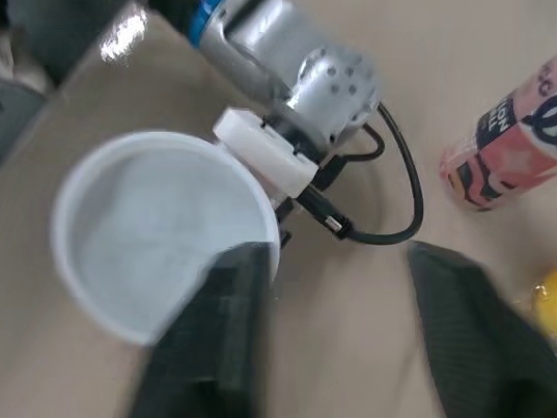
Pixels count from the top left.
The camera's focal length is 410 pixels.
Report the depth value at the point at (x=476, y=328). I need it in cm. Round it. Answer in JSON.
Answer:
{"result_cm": 6}
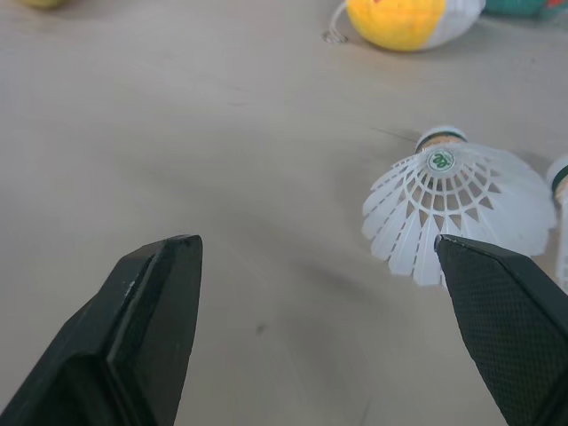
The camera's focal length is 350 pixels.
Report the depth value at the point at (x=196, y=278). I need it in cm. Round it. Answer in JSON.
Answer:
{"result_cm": 10}
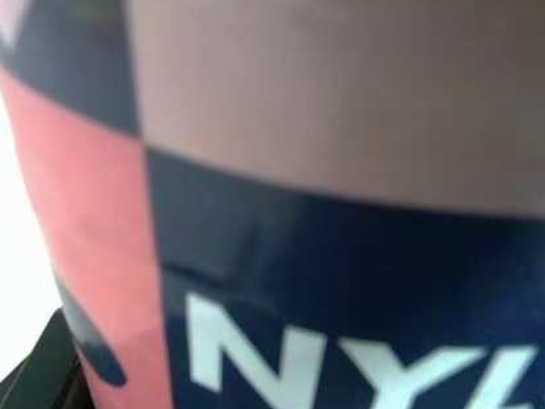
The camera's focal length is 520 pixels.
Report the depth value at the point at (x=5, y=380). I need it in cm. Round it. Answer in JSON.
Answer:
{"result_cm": 6}
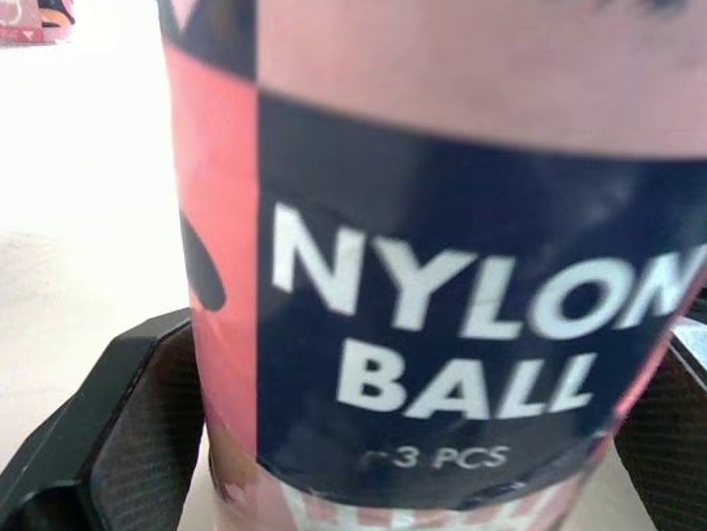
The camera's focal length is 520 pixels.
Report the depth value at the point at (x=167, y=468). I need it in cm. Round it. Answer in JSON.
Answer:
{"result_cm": 7}
